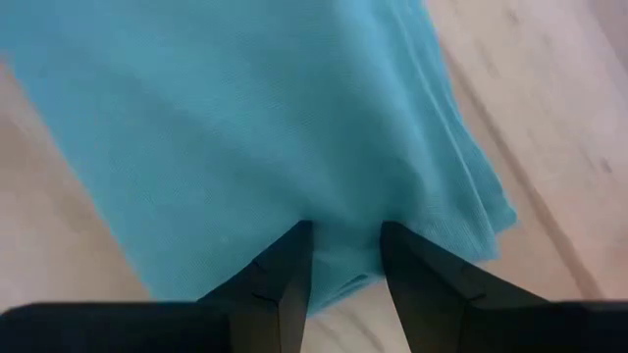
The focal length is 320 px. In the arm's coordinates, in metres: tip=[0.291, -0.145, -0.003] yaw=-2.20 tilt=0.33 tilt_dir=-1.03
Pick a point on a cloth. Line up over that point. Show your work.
Cloth: pixel (249, 116)
Spot straight below the gripper: (347, 232)
Error right in the picture ≈ -0.033 m
Error up in the picture ≈ 0.039 m
Picture right, in the arm's axes = (cos(yaw), sin(yaw)) = (cos(-2.20), sin(-2.20)) = (-0.589, -0.808)
Picture up, in the arm's axes = (-sin(yaw), cos(yaw)) = (0.808, -0.589)
Move = error right × picture right + error up × picture up = -0.033 × (-0.589, -0.808) + 0.039 × (0.808, -0.589) = (0.051, 0.004) m
Target = tip + move = (0.291, -0.145) + (0.051, 0.004) = (0.342, -0.141) m
Length of the move = √(0.051² + 0.004²) = 0.051 m
Lined up before moving (within 0.02 m)? 0.051 ≥ 0.02, so no
